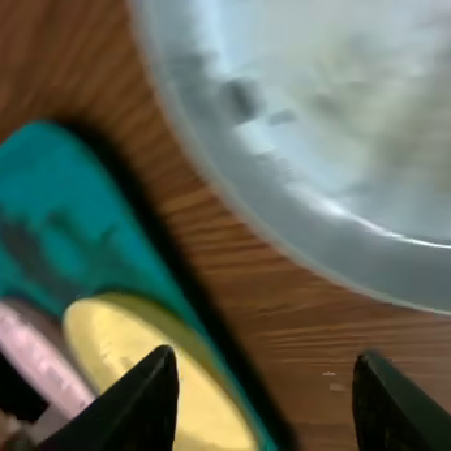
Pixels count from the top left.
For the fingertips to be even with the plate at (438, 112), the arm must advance 6 centimeters.
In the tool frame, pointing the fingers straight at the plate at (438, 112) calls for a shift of 5 centimeters right and 5 centimeters up.
